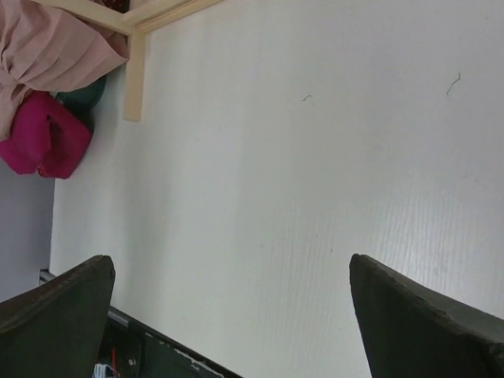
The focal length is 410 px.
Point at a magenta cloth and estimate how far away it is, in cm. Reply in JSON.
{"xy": [44, 148], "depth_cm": 61.8}
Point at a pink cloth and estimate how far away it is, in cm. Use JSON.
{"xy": [12, 47], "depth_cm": 53.7}
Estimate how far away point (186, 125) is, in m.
0.539
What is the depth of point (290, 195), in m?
0.419
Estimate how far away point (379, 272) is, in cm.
12.1
